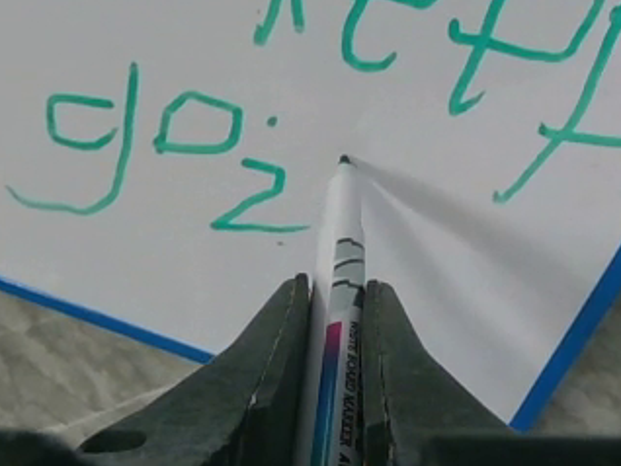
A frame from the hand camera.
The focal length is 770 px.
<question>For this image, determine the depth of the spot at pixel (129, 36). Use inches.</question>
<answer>7.5 in.</answer>
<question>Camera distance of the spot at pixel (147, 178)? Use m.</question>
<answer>0.216 m.</answer>
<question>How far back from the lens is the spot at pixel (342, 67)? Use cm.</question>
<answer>18.1 cm.</answer>
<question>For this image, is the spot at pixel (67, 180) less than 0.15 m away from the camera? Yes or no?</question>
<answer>No.</answer>
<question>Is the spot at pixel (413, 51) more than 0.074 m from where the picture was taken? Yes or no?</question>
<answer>Yes.</answer>
